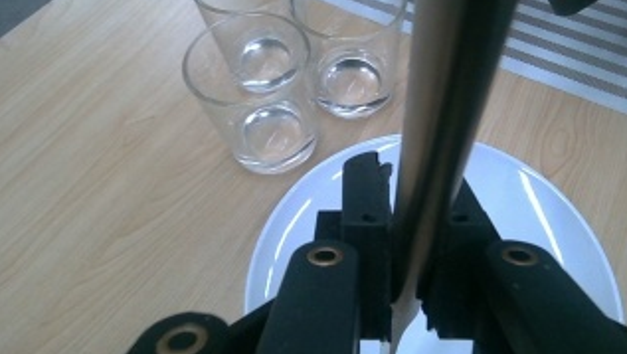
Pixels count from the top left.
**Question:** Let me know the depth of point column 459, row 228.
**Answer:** ~8.0 cm.

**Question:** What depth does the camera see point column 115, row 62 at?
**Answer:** ~37.7 cm.

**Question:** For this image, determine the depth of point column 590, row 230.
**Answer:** ~23.3 cm.

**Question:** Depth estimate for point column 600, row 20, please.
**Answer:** ~34.4 cm.

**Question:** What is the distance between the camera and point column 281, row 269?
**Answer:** ~25.3 cm.

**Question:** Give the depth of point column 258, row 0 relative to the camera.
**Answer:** ~33.2 cm.

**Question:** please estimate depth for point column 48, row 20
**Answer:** ~41.3 cm.

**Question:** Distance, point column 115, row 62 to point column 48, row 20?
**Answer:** ~9.6 cm.

